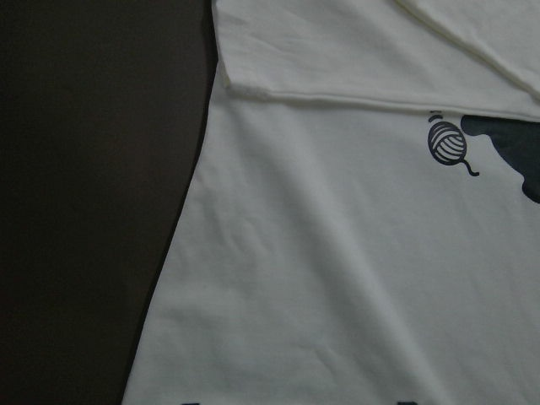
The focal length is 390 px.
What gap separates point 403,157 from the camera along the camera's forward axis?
276 millimetres

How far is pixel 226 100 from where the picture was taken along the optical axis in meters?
0.24

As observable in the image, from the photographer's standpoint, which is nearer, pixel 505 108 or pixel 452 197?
pixel 452 197

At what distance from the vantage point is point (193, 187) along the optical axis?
0.23 meters

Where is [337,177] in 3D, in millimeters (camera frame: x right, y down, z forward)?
(45, -18, 261)

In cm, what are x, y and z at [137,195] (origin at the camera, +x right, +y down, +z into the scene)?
(-7.6, -0.5, 22.5)

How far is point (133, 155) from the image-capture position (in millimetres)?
226

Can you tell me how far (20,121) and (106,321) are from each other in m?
0.12

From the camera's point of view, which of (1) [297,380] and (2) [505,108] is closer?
(1) [297,380]

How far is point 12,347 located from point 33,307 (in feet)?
0.07

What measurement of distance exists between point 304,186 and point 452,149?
122mm

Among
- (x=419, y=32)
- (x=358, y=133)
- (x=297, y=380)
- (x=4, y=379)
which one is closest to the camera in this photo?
(x=4, y=379)

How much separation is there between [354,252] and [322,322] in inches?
1.95

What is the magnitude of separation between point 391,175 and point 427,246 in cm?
5.6

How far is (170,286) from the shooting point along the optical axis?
8.90 inches

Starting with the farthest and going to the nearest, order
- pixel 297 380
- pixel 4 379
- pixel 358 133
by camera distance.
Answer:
pixel 358 133 > pixel 297 380 > pixel 4 379

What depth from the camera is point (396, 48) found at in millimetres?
282

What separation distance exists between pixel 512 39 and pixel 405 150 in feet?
0.47

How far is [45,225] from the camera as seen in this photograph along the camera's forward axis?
20.8 centimetres

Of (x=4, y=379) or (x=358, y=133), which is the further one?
(x=358, y=133)

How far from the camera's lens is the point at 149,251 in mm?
224

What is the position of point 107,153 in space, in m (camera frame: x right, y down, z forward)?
(-0.092, -0.029, 0.221)

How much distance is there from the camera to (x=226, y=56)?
0.24m
